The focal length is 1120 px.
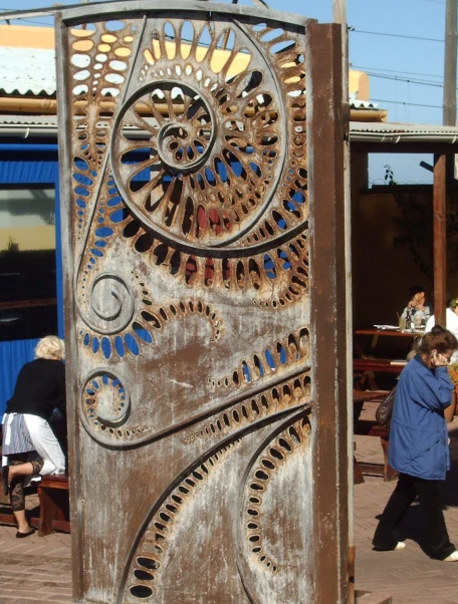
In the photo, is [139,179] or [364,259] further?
[364,259]

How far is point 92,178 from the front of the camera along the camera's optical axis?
195 inches

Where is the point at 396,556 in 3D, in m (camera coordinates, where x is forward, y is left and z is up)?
(7.44, -1.11, -1.69)

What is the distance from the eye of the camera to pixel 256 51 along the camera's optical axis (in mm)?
4547

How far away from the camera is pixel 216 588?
481 cm

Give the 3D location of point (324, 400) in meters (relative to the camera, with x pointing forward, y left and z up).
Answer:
(4.54, -0.39, -0.40)

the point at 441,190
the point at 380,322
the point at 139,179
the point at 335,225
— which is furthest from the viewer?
the point at 380,322

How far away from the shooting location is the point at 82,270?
4986mm

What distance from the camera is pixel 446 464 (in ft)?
23.9

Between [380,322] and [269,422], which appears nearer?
[269,422]

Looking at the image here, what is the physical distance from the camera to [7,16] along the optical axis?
10.3 metres

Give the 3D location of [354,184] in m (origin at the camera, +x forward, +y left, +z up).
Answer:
(15.77, -1.76, 1.67)

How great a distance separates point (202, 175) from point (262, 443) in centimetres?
116

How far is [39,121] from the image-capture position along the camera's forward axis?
9607 mm

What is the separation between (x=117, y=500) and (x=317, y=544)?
3.12 ft

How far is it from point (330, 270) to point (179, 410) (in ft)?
3.05

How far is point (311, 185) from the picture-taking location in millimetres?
4507

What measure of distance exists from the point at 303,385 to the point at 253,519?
62 cm

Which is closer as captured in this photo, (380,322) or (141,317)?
(141,317)

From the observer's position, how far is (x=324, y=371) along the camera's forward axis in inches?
178

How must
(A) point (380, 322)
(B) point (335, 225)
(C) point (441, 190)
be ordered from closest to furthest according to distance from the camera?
(B) point (335, 225) → (C) point (441, 190) → (A) point (380, 322)

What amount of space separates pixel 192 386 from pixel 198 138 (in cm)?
106

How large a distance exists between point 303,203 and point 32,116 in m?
5.95
